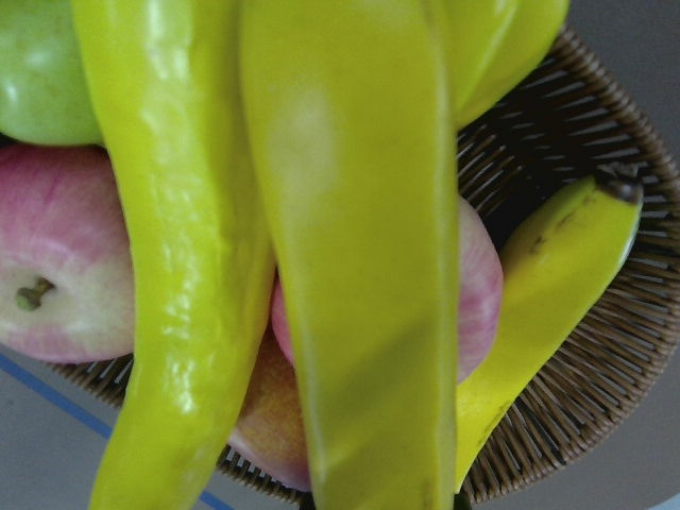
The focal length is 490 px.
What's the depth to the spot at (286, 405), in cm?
Its depth is about 19.0 centimetres.
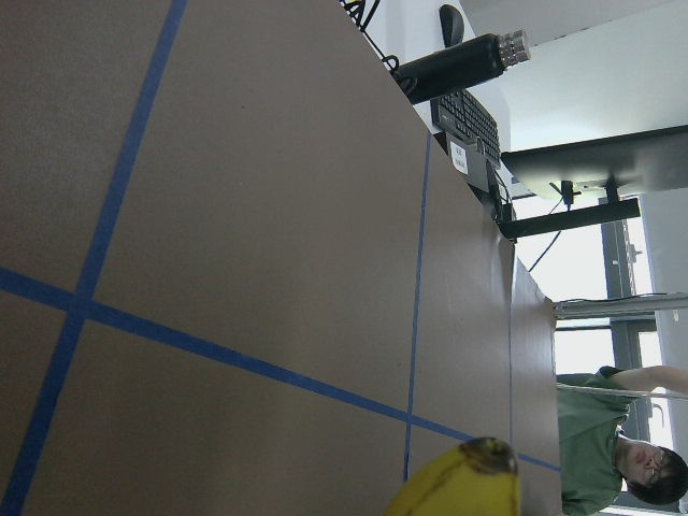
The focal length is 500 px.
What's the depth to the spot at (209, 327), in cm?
Its depth is about 33.2 centimetres.
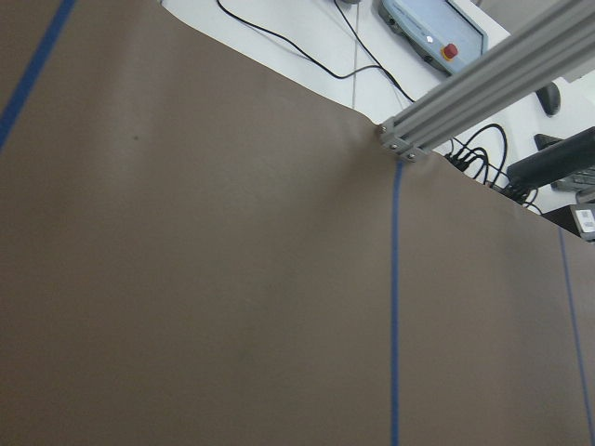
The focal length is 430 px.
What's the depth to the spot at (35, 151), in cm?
Its depth is about 32.2 centimetres.
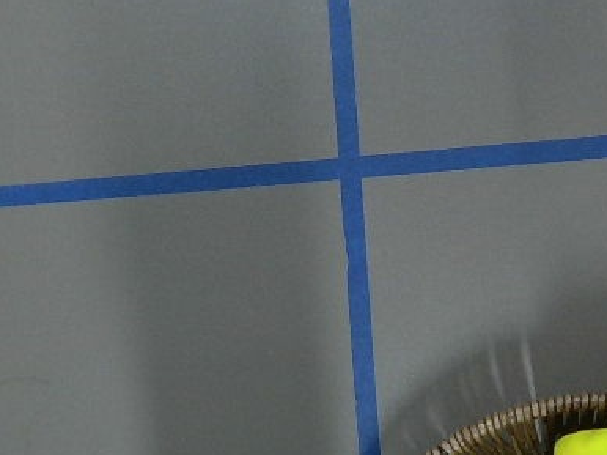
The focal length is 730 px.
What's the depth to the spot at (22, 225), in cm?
Its depth is about 36.0 centimetres.
